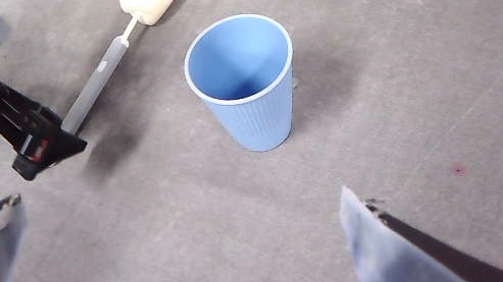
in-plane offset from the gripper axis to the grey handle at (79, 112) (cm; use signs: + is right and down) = (-12, 10)
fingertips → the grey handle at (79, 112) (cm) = 38
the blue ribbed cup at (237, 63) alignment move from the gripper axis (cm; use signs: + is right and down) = (4, 3)
